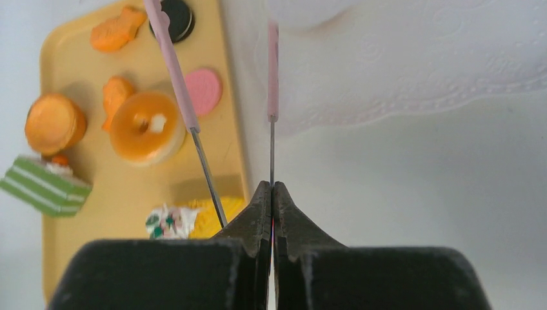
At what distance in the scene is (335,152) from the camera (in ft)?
0.728

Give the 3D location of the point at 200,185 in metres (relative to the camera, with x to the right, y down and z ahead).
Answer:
(-0.067, 0.027, 0.248)

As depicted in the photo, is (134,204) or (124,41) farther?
(124,41)

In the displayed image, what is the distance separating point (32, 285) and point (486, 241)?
411mm

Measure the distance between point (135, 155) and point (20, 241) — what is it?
0.635ft

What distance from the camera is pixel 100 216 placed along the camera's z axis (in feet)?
0.891

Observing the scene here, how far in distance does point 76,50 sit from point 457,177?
0.401 meters

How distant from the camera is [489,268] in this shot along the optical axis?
183 mm

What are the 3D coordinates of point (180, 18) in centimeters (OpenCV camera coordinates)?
(-9.3, -13.4, 27.0)

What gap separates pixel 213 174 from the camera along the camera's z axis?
246 mm

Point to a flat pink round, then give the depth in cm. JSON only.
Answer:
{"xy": [203, 91], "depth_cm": 25.5}

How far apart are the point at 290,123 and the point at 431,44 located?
0.124 m

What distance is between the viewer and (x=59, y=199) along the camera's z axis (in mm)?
251

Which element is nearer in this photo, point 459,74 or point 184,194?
point 459,74

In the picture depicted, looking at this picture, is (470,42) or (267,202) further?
(470,42)

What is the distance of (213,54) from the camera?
0.865 feet

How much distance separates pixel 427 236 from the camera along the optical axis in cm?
19.6

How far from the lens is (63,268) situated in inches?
10.76
